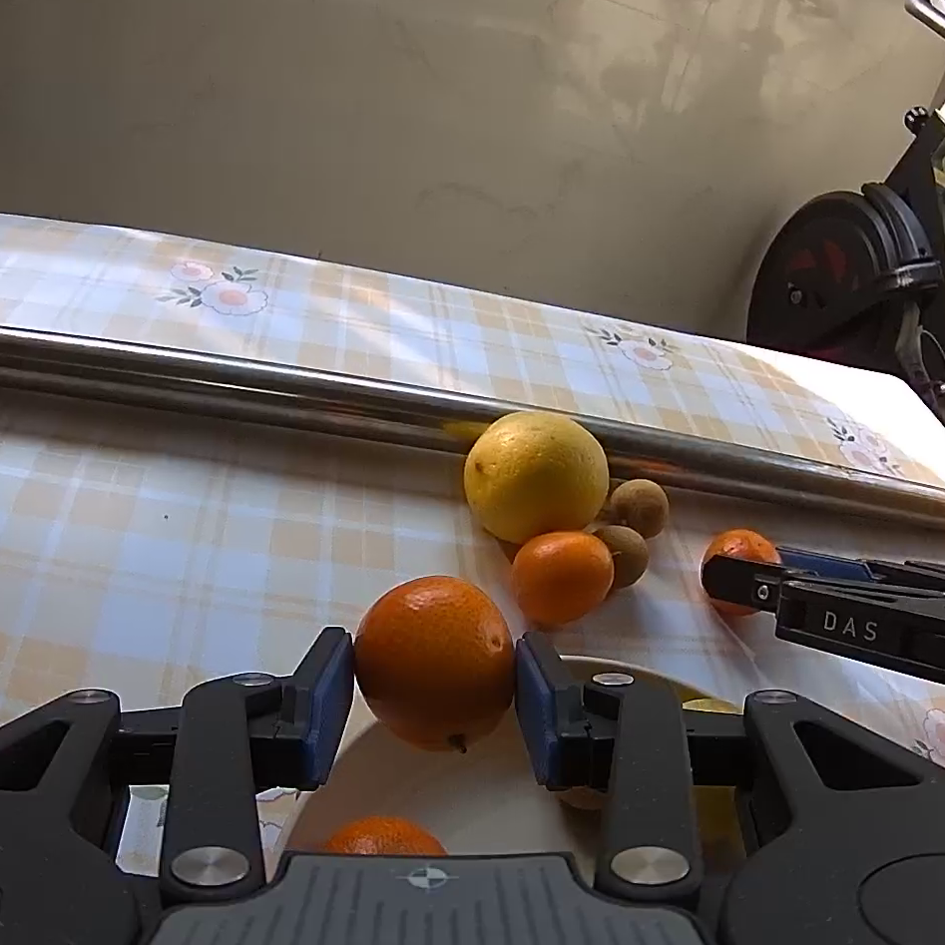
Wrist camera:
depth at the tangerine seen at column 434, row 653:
5.4 in.
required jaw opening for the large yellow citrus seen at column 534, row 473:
2.3 in.
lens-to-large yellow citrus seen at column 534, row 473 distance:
11.3 in.
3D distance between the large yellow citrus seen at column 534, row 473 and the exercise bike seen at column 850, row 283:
45.0 in.
